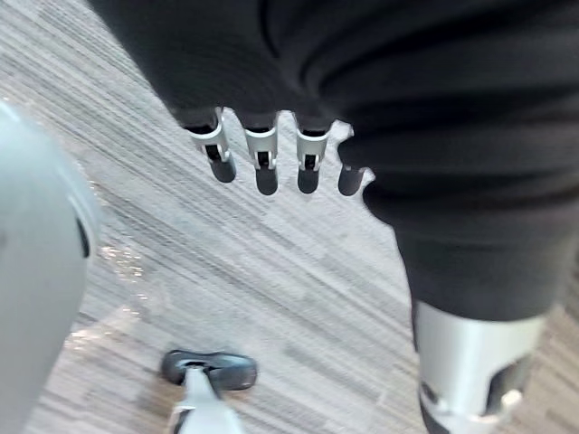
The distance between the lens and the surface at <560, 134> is 4 centimeters.
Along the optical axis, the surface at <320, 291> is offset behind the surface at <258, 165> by 42 centimeters.
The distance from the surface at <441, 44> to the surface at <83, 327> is 60 centimeters.
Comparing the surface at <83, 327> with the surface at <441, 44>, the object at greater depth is the surface at <83, 327>.
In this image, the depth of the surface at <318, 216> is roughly 59 centimeters.
